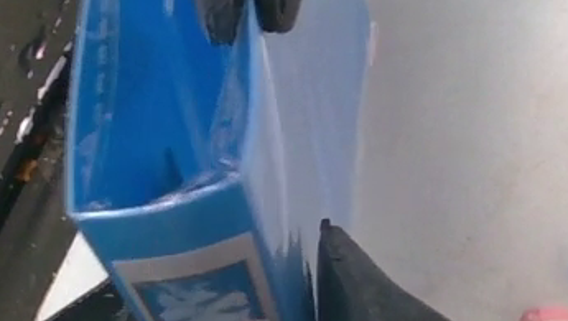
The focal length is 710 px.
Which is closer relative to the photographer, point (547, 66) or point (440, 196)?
point (440, 196)

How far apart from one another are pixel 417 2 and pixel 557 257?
0.137 meters

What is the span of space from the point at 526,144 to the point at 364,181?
8.8 centimetres

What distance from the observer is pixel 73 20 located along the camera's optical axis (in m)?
0.288

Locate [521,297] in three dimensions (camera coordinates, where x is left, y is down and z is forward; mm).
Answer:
(-107, 62, 327)

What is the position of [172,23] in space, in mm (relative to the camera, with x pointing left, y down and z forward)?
(16, -20, 101)

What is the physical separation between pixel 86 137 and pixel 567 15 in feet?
1.119

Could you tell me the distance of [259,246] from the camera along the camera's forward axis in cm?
8.5

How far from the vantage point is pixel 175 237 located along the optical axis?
8.0cm

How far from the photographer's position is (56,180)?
28.0cm

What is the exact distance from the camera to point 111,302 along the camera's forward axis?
0.099m

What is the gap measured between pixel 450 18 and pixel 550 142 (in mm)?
77

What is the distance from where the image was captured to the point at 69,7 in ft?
0.946

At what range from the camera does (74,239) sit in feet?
0.902

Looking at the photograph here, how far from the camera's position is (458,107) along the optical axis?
33.7cm

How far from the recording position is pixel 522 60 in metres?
0.354

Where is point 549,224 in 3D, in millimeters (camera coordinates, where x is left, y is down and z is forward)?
(-124, 30, 339)

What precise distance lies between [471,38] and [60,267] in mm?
218
